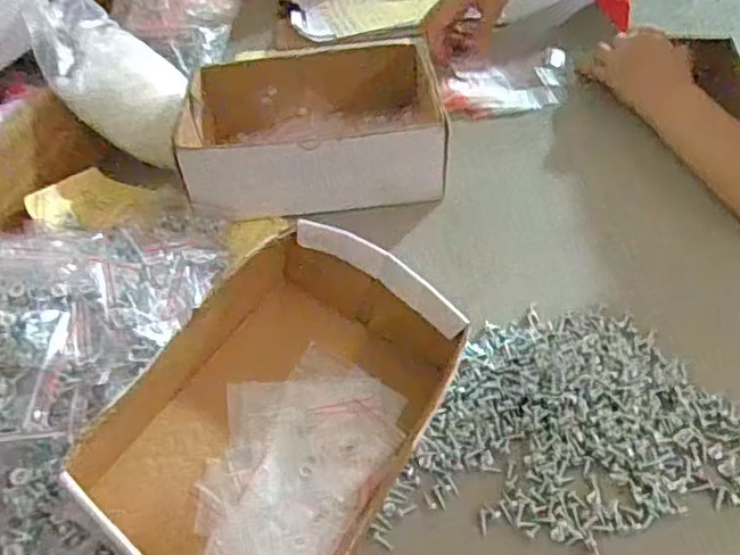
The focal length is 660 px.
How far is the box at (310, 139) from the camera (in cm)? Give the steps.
Endpoints: (173, 146), (447, 117)
Physical size ≈ 28.3 cm
Size in pixels = sqrt((447 - 173)^2 + (146 - 117)^2) = 276 px
Depth = focal length * physical size / size in pixels = 660 * 28.3 / 276 = 67.7 cm
